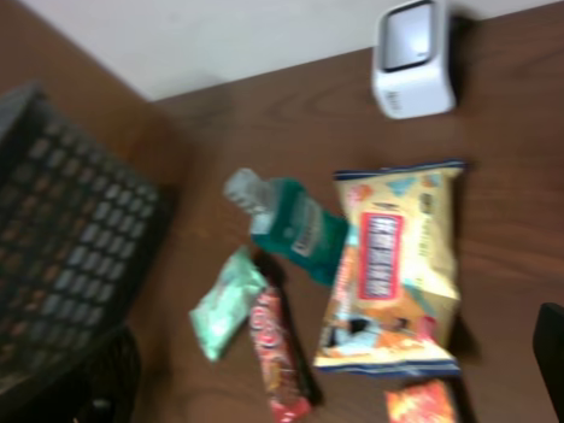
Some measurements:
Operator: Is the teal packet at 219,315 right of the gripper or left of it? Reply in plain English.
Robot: For alignment with the teal packet at 219,315, the direction of travel is left.
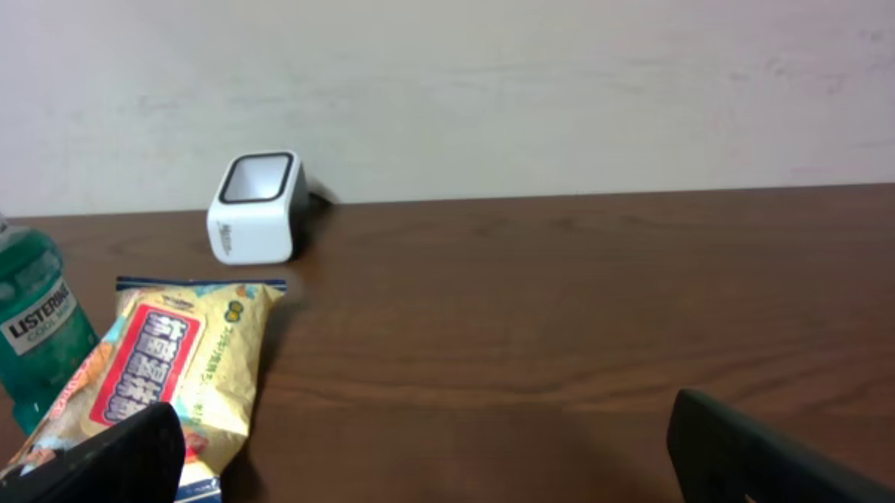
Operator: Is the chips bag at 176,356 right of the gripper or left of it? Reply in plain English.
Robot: For alignment with the chips bag at 176,356, the direction of travel is left.
